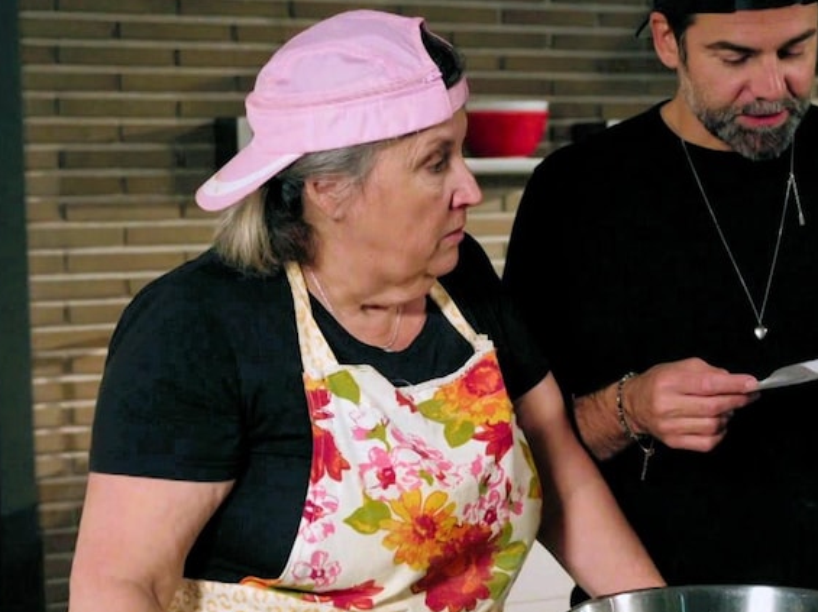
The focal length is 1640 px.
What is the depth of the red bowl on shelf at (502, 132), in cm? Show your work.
Edge pixels: (467, 129), (547, 128)
True size ≈ 17.0 cm
Apparent size = √((547 − 467)² + (129 − 128)²) = 80 px
Depth = focal length × true size / apparent size = 1640 × 17.0 / 80 = 348.5 cm
